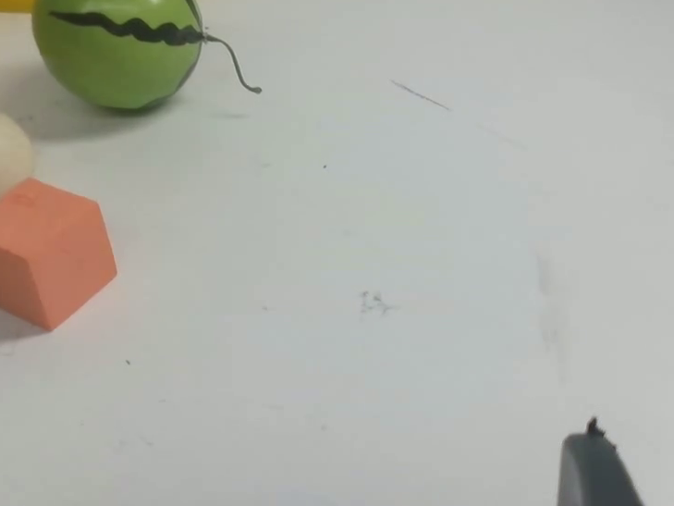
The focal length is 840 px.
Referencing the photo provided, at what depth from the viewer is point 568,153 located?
37.0 centimetres

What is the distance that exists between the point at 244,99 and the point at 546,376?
219mm

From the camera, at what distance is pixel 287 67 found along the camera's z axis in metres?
0.441

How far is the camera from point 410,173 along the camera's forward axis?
1.196ft

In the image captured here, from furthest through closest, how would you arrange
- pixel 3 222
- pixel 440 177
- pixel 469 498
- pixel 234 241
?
pixel 440 177 → pixel 234 241 → pixel 3 222 → pixel 469 498

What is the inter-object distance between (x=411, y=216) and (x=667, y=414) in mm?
128

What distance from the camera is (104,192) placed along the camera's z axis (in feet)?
1.194

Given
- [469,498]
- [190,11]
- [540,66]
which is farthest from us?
[540,66]

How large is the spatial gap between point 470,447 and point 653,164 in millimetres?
173

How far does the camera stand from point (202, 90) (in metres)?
0.428

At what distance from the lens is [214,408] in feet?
0.887

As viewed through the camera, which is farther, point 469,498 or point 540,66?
point 540,66

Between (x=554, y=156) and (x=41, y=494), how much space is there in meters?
0.246

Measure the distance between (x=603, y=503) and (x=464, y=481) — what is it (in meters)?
0.159

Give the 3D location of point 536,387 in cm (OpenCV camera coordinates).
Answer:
(6.5, 4.4, 27.0)

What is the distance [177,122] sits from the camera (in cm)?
40.5

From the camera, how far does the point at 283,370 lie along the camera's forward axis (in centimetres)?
28.2

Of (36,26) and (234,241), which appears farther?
(36,26)

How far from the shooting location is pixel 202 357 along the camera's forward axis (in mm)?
288

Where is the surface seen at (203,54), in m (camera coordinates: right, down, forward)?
(-0.071, -0.106, 0.457)

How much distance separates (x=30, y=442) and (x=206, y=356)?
62 millimetres

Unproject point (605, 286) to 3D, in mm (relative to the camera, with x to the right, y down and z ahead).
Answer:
(98, 12, 304)

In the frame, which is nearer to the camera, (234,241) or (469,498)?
(469,498)
